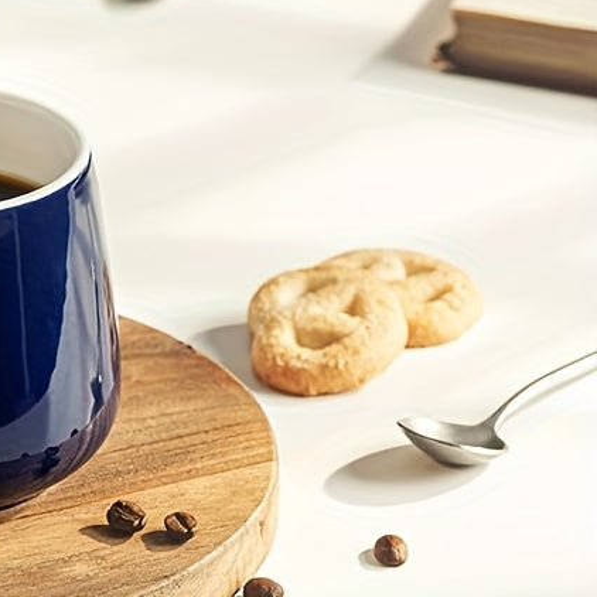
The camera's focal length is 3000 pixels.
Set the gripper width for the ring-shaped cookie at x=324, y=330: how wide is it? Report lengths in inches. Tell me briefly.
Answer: A gripper closing on the ring-shaped cookie at x=324, y=330 needs an opening of about 1.6 inches.
